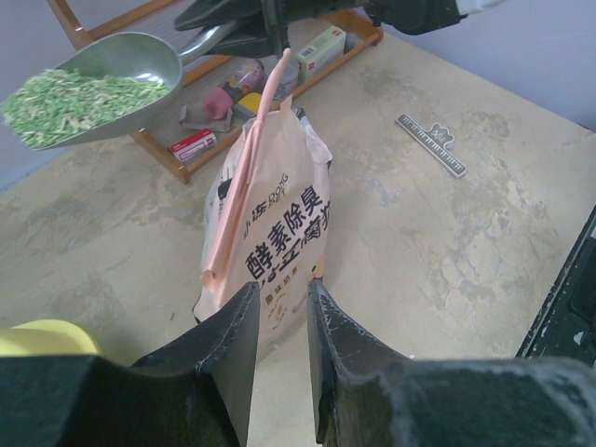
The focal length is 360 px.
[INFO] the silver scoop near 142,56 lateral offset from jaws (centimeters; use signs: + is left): +13.1
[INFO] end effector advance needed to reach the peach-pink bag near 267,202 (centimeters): 11.2
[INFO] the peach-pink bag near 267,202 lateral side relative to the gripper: left
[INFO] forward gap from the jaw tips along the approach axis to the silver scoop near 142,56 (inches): 9.5
